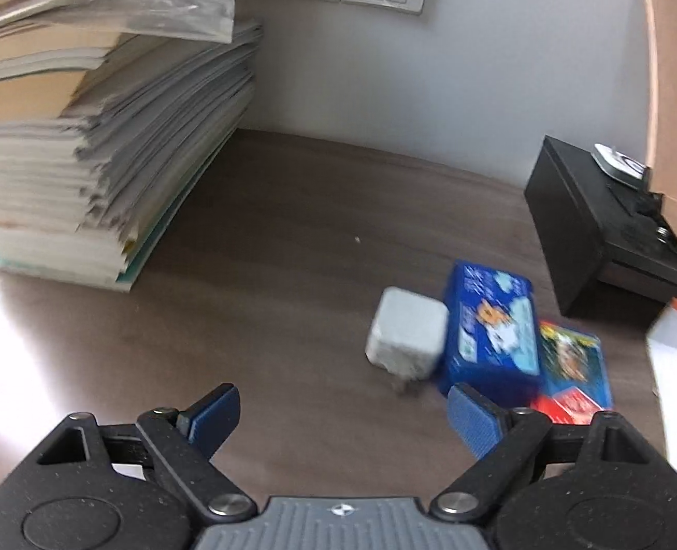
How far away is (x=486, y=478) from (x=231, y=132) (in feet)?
1.410

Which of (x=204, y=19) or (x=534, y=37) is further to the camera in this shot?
(x=534, y=37)

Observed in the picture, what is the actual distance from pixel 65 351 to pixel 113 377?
0.046 meters

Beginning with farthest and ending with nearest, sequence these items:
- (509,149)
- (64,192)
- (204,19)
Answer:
(509,149) → (64,192) → (204,19)

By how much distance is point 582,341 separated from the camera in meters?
0.228

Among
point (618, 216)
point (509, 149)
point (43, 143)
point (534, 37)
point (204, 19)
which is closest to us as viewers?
point (204, 19)

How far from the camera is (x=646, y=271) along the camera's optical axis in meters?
0.218

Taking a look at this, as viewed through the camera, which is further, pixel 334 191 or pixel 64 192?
pixel 334 191

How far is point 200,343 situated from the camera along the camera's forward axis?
22.0cm

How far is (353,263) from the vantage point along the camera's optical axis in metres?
0.284

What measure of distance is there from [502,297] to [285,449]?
158mm

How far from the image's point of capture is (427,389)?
8.42 inches

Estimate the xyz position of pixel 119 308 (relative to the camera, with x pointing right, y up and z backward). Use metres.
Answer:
(-0.148, -0.021, -0.230)

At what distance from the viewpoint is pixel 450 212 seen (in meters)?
0.352

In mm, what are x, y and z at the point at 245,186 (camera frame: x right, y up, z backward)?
(-86, 83, -346)

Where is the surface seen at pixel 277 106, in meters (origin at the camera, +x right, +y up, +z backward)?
(-0.073, 0.202, -0.428)

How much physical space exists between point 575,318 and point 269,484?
0.257m

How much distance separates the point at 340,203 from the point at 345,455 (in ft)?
0.727

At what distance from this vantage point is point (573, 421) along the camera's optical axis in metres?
0.182

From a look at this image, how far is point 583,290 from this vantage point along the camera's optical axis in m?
0.248

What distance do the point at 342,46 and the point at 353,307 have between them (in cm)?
29.4

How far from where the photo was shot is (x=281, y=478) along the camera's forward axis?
0.554ft

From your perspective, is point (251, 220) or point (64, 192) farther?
point (251, 220)
